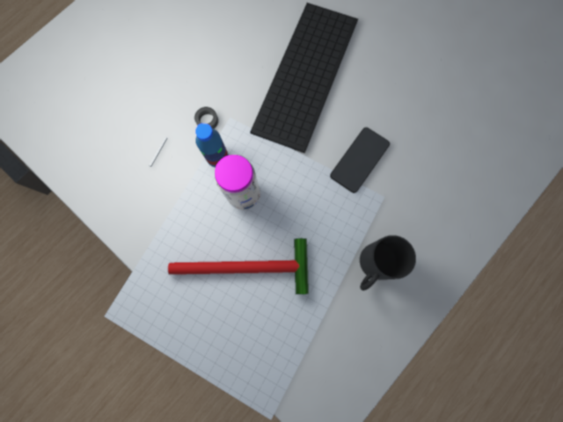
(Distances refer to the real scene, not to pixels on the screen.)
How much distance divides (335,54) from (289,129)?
0.21 meters

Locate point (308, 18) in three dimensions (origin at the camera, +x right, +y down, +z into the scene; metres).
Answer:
(0.063, -0.453, 0.815)

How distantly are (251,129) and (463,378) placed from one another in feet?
4.63

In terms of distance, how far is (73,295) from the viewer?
156.5 centimetres

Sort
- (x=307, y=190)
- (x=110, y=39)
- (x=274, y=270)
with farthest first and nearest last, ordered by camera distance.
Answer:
(x=110, y=39), (x=307, y=190), (x=274, y=270)

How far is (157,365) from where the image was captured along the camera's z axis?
1.50 metres

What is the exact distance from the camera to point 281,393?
659 millimetres

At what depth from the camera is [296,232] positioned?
723mm

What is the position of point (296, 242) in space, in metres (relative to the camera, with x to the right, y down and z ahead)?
(0.029, 0.063, 0.697)

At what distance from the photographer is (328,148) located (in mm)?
764

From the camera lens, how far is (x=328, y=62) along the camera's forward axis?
0.79 m

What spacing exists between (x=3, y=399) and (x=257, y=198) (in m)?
1.60

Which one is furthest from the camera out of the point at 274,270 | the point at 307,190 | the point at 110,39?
the point at 110,39

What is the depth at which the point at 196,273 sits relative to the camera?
692 mm

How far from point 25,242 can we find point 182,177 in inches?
52.19

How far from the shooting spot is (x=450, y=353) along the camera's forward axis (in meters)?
1.49

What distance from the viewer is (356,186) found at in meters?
0.73

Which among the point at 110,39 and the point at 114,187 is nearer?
the point at 114,187

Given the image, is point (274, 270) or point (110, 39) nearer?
point (274, 270)

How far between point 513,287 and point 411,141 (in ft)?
3.89

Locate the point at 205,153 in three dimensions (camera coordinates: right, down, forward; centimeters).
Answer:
(-14.9, -11.2, 67.6)

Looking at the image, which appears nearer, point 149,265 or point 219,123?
point 149,265

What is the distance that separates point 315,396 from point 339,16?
2.719 feet
